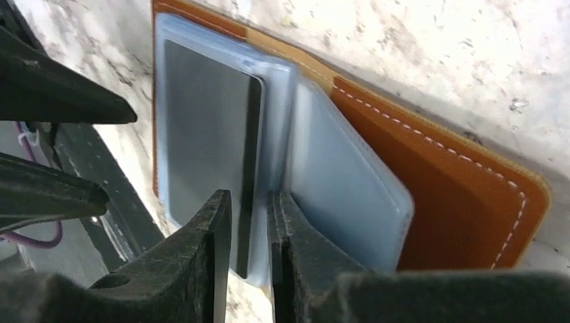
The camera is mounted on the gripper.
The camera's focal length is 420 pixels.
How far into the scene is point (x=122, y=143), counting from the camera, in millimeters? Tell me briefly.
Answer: The estimated depth of point (x=122, y=143) from the camera is 260 mm.
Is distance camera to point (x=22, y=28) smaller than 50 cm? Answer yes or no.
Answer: Yes
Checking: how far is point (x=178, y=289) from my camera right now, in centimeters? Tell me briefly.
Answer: Relative to the camera, point (x=178, y=289) sits at a depth of 6.7 cm.
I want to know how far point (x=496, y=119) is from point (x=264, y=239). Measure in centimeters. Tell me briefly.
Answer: From point (x=496, y=119) to point (x=264, y=239) it is 9.2 cm.
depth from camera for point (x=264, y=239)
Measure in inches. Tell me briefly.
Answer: Point (x=264, y=239) lies at roughly 6.2 in from the camera.
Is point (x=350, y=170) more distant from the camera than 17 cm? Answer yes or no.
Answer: No
